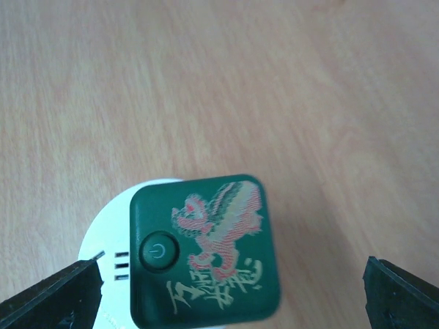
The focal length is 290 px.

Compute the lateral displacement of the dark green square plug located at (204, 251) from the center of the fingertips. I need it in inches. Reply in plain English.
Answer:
The left/right gap between the gripper fingers and the dark green square plug located at (204, 251) measures 0.4 inches to the left.
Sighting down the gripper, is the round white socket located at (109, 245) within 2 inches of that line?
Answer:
nope
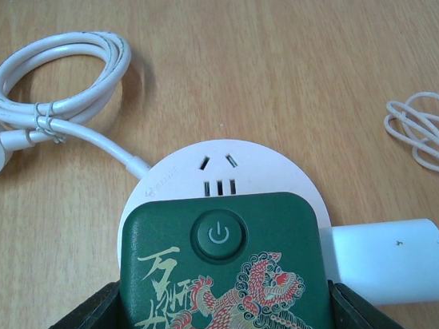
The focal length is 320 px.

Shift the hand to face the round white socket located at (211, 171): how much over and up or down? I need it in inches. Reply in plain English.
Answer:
Lining the jaws up with the round white socket located at (211, 171) requires a translation of 0.3 inches to the left and 0.4 inches up.
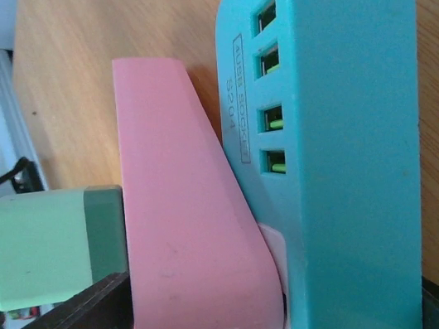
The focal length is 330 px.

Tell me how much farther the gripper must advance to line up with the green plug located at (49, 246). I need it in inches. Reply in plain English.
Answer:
The forward offset of the green plug located at (49, 246) from the gripper's fingertips along the approach axis is 0.6 inches.
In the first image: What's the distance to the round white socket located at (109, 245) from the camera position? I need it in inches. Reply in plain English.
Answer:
The round white socket located at (109, 245) is at a depth of 6.7 inches.
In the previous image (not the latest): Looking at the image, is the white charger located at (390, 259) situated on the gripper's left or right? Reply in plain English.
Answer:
Horizontally, the white charger located at (390, 259) is offset from the gripper to the right.
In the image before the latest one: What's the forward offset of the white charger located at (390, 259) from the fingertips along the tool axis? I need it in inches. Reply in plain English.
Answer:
The gripper's remaining advance to be level with the white charger located at (390, 259) is 0.3 inches.
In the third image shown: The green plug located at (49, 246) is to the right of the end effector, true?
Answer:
nope
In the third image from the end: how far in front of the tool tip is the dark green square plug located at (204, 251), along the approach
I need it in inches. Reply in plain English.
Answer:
Projected onto the approach axis, the distance from the fingertips to the dark green square plug located at (204, 251) comes to 0.5 inches.
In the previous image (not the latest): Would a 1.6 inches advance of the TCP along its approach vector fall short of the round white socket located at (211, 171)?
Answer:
yep
